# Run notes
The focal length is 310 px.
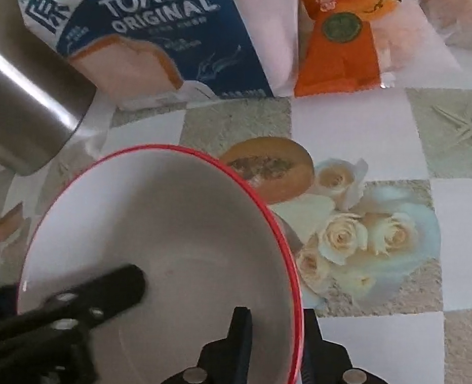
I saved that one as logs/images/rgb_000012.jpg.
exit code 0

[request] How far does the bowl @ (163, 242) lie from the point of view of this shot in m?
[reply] 0.143
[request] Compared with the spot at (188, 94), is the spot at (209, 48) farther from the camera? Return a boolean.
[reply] False
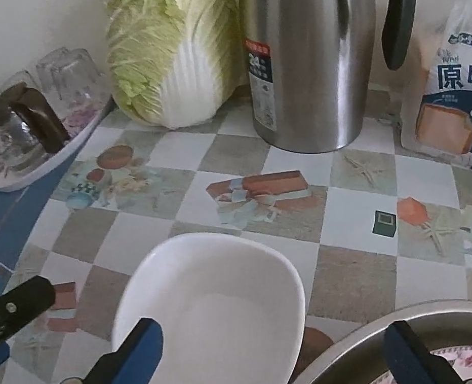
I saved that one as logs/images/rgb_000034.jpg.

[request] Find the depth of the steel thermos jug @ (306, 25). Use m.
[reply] 0.226
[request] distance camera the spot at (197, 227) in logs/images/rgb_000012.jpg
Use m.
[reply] 0.134
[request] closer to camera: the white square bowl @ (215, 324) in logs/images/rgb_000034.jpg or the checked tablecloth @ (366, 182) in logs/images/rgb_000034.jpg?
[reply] white square bowl
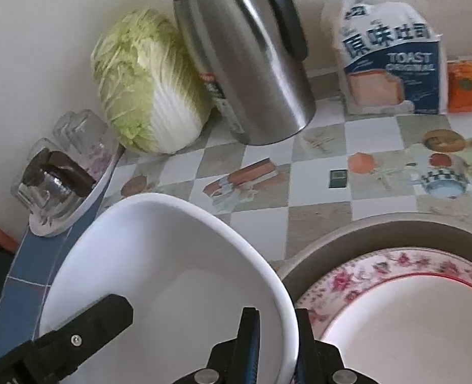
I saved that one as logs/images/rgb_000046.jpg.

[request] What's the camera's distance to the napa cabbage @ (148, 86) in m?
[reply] 0.360
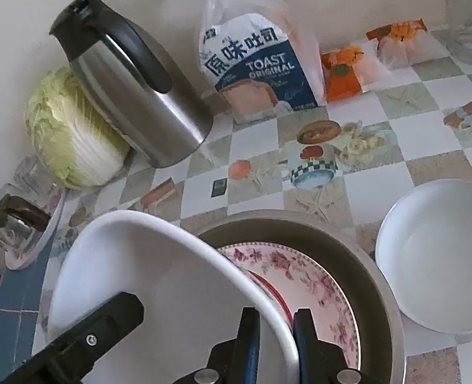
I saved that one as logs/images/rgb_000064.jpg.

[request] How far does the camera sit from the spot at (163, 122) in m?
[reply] 0.415
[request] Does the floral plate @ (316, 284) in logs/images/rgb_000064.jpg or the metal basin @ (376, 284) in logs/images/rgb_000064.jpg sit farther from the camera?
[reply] floral plate
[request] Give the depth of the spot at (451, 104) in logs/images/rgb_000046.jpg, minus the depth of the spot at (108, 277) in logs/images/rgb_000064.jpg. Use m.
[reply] 0.168
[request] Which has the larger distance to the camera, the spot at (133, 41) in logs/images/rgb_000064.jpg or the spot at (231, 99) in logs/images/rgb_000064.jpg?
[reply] spot at (231, 99) in logs/images/rgb_000064.jpg
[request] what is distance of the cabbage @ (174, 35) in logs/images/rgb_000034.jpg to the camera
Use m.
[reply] 0.254
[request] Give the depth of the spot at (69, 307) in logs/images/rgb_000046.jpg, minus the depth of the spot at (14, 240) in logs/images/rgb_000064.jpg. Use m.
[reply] -0.409
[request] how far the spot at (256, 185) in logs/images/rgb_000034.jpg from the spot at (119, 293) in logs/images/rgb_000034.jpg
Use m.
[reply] 0.160
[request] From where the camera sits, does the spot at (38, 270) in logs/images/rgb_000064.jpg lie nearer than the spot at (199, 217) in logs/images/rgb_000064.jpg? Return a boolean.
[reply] False
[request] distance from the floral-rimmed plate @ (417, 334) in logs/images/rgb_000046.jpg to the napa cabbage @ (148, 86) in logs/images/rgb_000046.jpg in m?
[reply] 0.379
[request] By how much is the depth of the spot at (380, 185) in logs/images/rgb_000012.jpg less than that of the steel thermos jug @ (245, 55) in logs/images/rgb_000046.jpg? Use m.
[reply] 0.188
